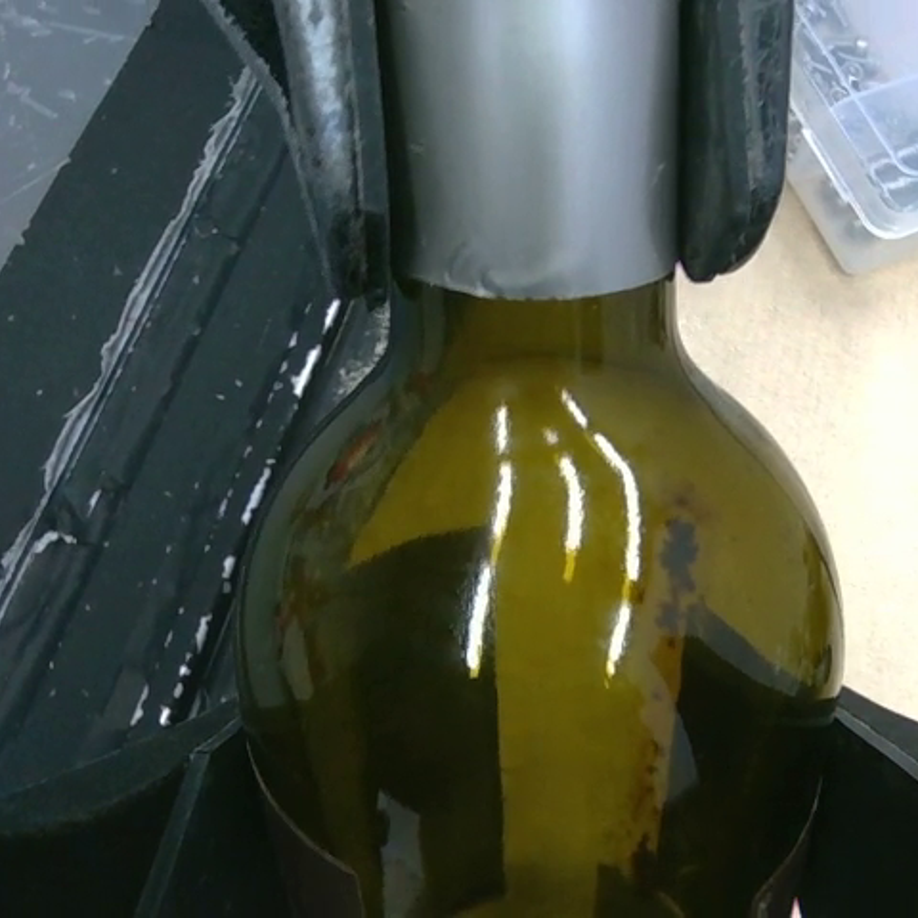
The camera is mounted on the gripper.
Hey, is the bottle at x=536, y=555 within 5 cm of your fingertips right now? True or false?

False.

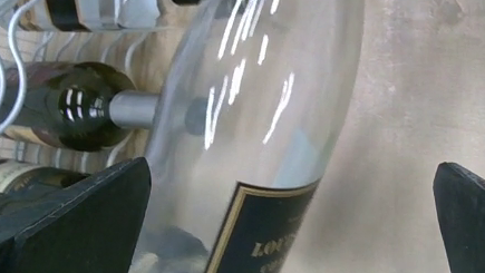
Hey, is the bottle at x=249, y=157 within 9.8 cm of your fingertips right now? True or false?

True.

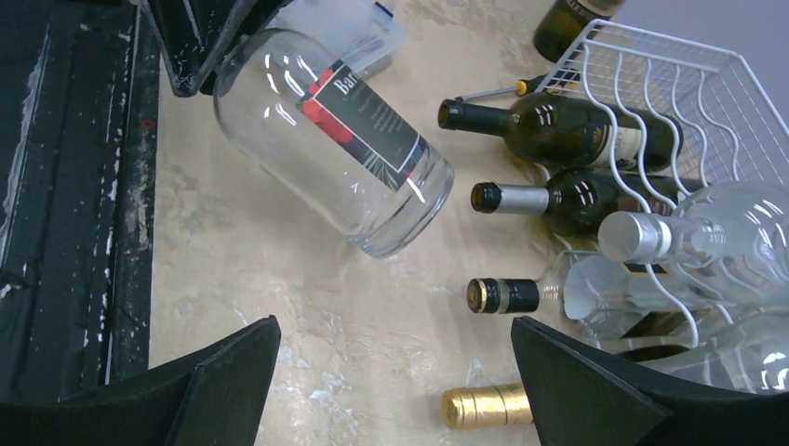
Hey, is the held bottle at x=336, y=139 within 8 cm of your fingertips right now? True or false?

False.

